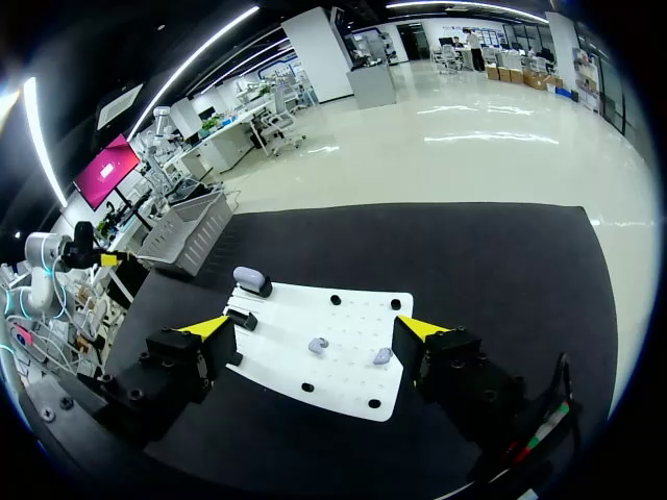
Tell me the distance from the camera to the case near 250,278. Roughly 0.31 m
Depth-wise, which is further back, the spot at pixel 241,99 or the spot at pixel 360,161? The spot at pixel 241,99
Tell me how far into the scene the spot at pixel 146,214 sits, measured from the camera. Roughly 1.66 m
Between the spot at pixel 342,343 and the spot at pixel 401,376, which is nearer the lens? The spot at pixel 401,376
